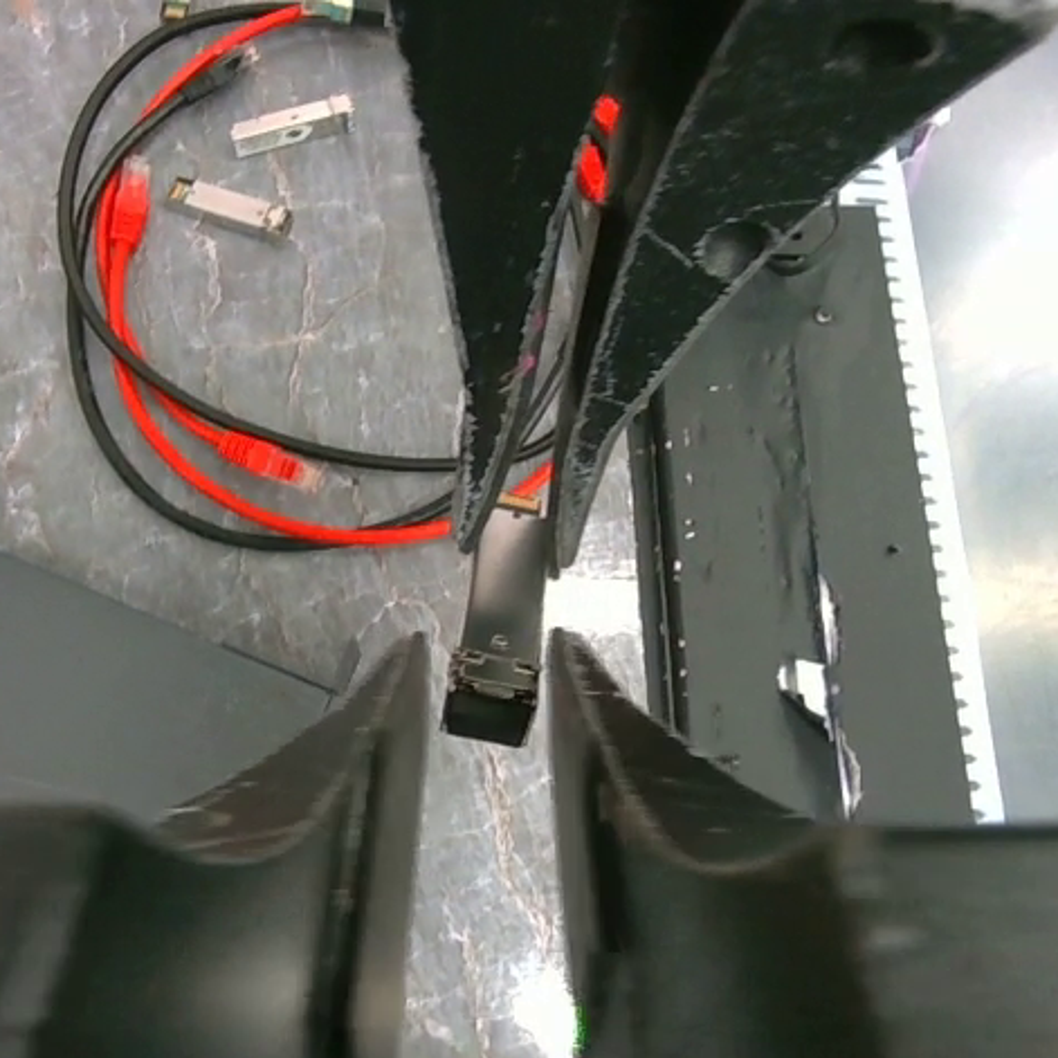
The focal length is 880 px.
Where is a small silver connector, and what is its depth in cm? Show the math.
Pixel: (326, 117)
Edge pixels: (235, 143), (352, 109)
Span in pixels = √((352 − 235)² + (143 − 109)²) = 122 px
Actual span ≈ 5.5 cm
Depth = focal length × actual span / span in pixels = 880 × 5.5 / 122 = 39.7 cm
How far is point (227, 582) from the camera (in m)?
0.345
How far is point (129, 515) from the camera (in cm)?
34.8
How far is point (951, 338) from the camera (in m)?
0.407
